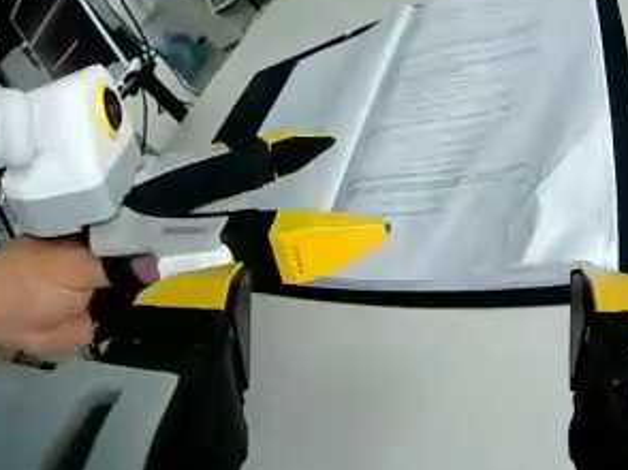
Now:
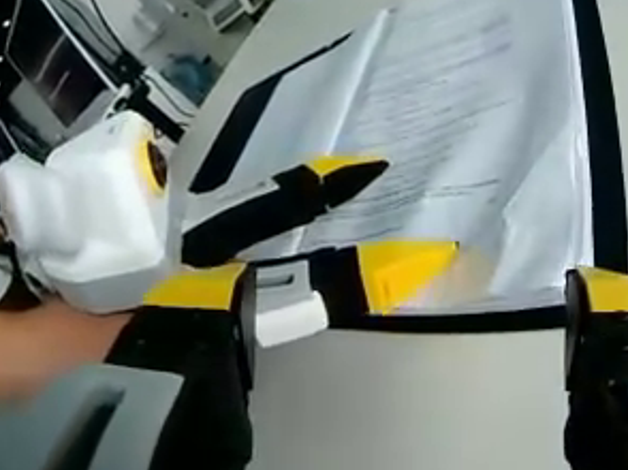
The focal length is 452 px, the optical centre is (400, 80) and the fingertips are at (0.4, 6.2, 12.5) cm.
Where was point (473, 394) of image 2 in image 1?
[499, 363]
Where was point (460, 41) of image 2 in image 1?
[487, 40]
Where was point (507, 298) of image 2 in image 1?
[540, 270]
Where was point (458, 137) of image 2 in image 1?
[484, 129]
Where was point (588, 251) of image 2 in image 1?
[614, 239]
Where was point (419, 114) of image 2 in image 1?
[445, 103]
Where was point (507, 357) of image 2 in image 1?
[534, 328]
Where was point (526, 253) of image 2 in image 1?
[560, 231]
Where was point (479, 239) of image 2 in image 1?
[508, 219]
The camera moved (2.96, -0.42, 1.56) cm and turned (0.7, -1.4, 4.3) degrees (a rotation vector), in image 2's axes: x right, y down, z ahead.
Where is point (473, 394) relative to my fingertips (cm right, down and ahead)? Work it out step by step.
Match in image 1: (499, 363)
Lens distortion: too large to triangulate
Depth ≈ 14.8 cm
Right of the camera ≈ 2.9 cm
Down from the camera ≈ 12.6 cm
From the fingertips = (right, down, depth) - fingertips = (2.9, 12.6, 14.8) - (0.4, 6.2, 12.5) = (2.5, 6.4, 2.3) cm
Between the fingers? no
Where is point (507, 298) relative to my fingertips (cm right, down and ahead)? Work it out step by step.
Match in image 1: (540, 270)
Lens distortion: too large to triangulate
Depth ≈ 16.3 cm
Right of the camera ≈ 4.3 cm
Down from the camera ≈ 8.8 cm
From the fingertips = (right, down, depth) - fingertips = (4.3, 8.8, 16.3) - (0.4, 6.2, 12.5) = (3.9, 2.6, 3.8) cm
Between the fingers? no
